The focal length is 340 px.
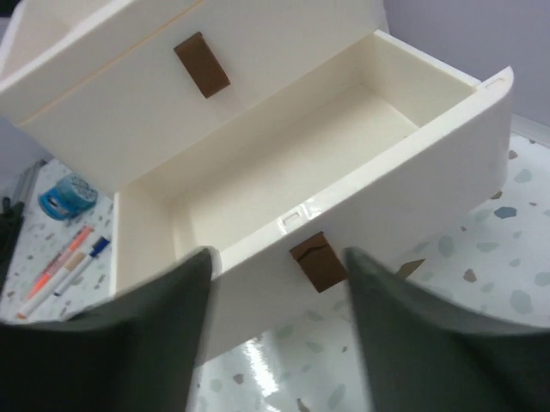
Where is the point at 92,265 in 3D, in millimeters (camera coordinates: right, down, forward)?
(-286, 82, 505)

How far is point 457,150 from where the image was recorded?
16.7cm

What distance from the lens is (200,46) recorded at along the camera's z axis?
0.687 ft

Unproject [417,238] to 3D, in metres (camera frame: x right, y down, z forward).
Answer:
(0.082, 0.016, 0.205)

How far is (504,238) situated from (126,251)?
0.936ft

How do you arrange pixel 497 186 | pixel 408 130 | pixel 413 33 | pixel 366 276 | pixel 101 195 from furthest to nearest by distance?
1. pixel 101 195
2. pixel 413 33
3. pixel 408 130
4. pixel 497 186
5. pixel 366 276

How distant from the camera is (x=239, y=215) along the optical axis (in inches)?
11.27

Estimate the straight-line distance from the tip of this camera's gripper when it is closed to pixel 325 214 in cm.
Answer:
3.2

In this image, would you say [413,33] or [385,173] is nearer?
[385,173]

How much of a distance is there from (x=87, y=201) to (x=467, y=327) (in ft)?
2.188

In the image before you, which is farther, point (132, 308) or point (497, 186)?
point (497, 186)

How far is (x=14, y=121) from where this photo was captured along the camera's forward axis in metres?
0.219

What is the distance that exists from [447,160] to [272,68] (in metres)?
0.134

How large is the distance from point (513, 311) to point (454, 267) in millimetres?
50

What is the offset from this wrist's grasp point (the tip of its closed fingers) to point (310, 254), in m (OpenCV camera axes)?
(0.016, 0.005, 0.027)

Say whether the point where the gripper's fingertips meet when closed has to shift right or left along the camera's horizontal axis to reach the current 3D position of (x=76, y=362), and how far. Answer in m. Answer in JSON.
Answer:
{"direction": "left", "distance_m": 0.031}

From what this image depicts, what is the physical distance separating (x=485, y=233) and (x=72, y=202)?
0.627 metres

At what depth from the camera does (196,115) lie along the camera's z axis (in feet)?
0.791

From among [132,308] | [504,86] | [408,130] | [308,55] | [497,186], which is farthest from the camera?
[408,130]

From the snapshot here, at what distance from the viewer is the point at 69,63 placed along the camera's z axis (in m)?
0.201

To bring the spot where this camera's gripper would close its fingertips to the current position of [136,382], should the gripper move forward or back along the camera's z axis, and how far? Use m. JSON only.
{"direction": "back", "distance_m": 0.077}

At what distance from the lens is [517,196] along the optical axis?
281mm

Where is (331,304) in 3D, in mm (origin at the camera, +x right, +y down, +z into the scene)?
(43, 82, 298)

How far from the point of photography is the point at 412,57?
0.673 feet

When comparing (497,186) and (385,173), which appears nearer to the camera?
(385,173)

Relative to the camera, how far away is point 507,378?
5.0 cm

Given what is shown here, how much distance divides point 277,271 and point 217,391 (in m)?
0.177
